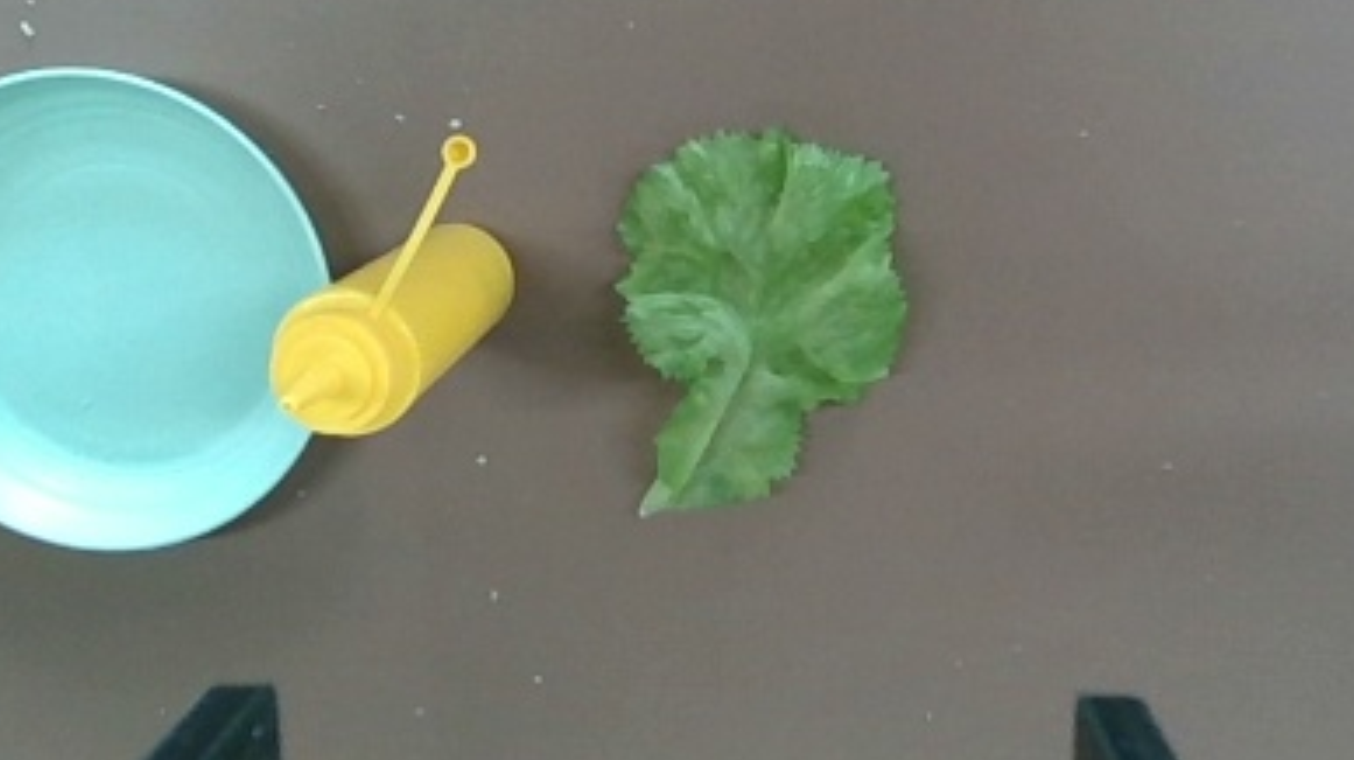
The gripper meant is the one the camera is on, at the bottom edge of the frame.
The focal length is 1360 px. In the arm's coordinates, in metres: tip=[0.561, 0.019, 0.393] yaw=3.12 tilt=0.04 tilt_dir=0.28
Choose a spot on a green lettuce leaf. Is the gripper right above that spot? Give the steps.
Green lettuce leaf: at (764, 299)
Going straight down, the gripper lands at: (777, 261)
Offset right in the picture ~ -0.006 m
Offset up in the picture ~ -0.015 m
Picture right, in the arm's axes = (cos(yaw), sin(yaw)) = (cos(3.12), sin(3.12)) = (-1.000, 0.022)
Picture up, in the arm's axes = (-sin(yaw), cos(yaw)) = (-0.022, -1.000)
Move = offset right * picture right + offset up * picture up = -0.006 * (-1.000, 0.022) + (-0.015) * (-0.022, -1.000) = (0.006, 0.015) m
Goal = tip + move = (0.561, 0.019) + (0.006, 0.015) = (0.567, 0.034) m
Length of the move = sqrt(0.006**2 + 0.015**2) = 0.016 m
Lined up (within 0.02 m)? 0.016 < 0.02, so yes
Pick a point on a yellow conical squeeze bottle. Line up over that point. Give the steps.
Yellow conical squeeze bottle: at (376, 334)
Going straight down, the gripper lands at: (777, 261)
Offset right in the picture ~ -0.119 m
Offset up in the picture ~ -0.002 m
Picture right, in the arm's axes = (cos(yaw), sin(yaw)) = (cos(3.12), sin(3.12)) = (-1.000, 0.022)
Picture up, in the arm's axes = (-sin(yaw), cos(yaw)) = (-0.022, -1.000)
Move = offset right * picture right + offset up * picture up = -0.119 * (-1.000, 0.022) + (-0.002) * (-0.022, -1.000) = (0.119, -0.001) m
Goal = tip + move = (0.561, 0.019) + (0.119, -0.001) = (0.680, 0.018) m
Length of the move = sqrt(0.119**2 + (-0.001)**2) = 0.119 m
Lined up already (within 0.02 m)? 0.119 >= 0.02, so no
